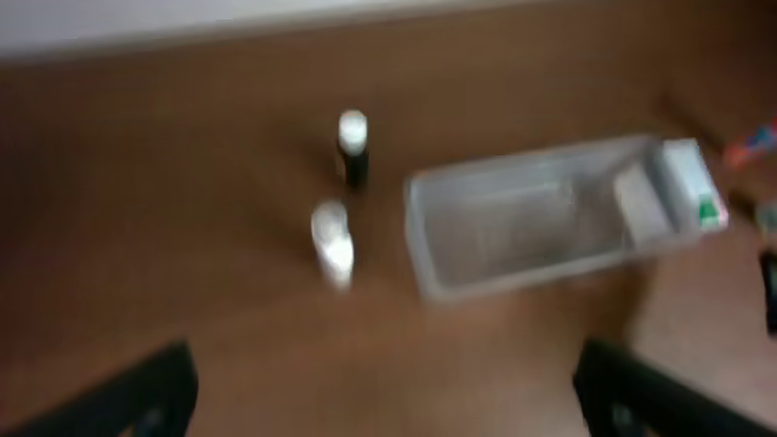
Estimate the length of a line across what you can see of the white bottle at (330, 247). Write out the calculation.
Physical size ~ 3.5 cm
Opposite edges: (316, 250), (352, 243)
Size in the image = sqrt((352 - 316)**2 + (250 - 243)**2) = 37 px
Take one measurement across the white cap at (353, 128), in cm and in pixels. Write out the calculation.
Physical size ~ 4.5 cm
Opposite edges: (353, 111), (353, 153)
Size in the image = 153 - 111 = 42 px
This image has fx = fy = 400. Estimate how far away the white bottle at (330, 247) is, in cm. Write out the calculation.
Depth = focal length * physical size / size in the image = 400 * 3.5 / 37 = 37.8 cm
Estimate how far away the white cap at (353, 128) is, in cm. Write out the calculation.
Depth = focal length * physical size / size in the image = 400 * 4.5 / 42 = 42.9 cm
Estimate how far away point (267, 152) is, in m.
0.52
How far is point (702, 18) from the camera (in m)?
0.69
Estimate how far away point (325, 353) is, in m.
0.44
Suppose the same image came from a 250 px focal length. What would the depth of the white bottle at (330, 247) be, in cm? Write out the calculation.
Depth = focal length * physical size / size in the image = 250 * 3.5 / 37 = 23.6 cm
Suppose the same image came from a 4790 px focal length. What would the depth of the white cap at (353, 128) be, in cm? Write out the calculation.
Depth = focal length * physical size / size in the image = 4790 * 4.5 / 42 = 513.2 cm
